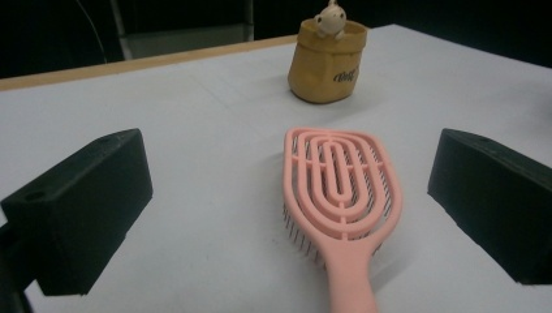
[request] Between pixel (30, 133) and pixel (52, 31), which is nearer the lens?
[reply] pixel (30, 133)
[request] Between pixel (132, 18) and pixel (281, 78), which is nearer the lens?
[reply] pixel (281, 78)
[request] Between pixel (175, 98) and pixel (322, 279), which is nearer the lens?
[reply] pixel (322, 279)
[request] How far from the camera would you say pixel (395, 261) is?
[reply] roughly 6.8 inches
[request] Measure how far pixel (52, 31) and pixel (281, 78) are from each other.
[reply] roughly 57.3 inches
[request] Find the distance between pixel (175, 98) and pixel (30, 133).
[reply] roughly 5.3 inches
